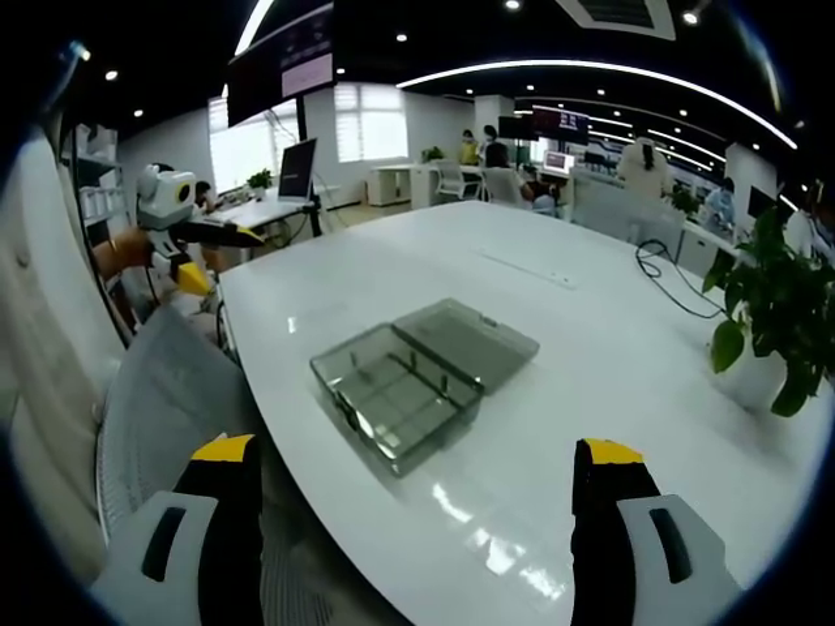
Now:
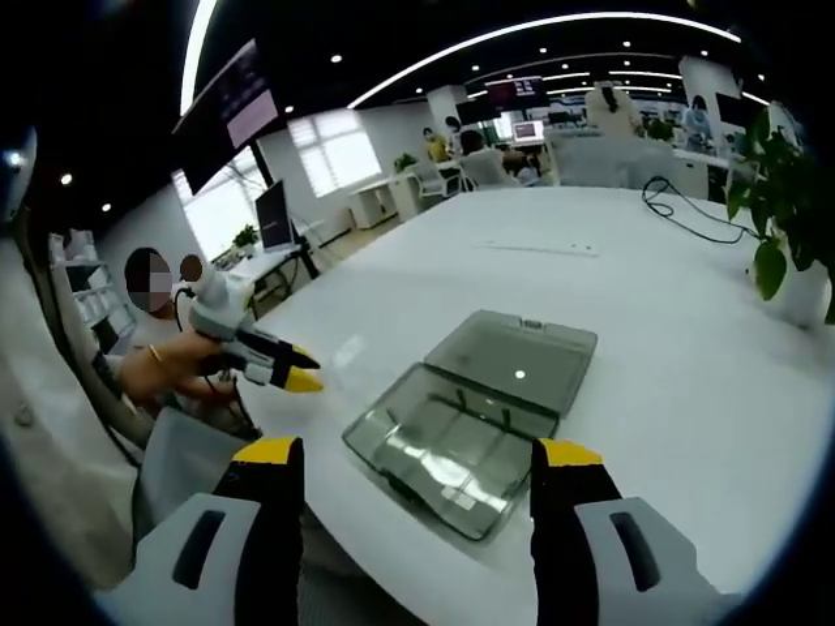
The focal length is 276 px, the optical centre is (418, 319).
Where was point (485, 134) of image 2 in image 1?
[517, 153]
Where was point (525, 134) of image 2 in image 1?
[554, 164]
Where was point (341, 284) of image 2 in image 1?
[340, 248]
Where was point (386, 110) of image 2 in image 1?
[432, 100]
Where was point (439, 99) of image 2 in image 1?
[485, 106]
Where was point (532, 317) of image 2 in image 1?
[491, 316]
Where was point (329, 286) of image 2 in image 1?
[329, 246]
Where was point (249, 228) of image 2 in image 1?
[266, 173]
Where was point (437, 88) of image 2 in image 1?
[488, 94]
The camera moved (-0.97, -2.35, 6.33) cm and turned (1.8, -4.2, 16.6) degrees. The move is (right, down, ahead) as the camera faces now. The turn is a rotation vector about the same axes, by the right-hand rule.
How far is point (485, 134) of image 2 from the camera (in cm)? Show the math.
Match in image 1: (517, 153)
Lens distortion: too large to triangulate
Depth: about 299.7 cm
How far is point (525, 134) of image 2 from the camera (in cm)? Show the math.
Match in image 1: (554, 164)
Lens distortion: too large to triangulate
Depth: about 217.7 cm
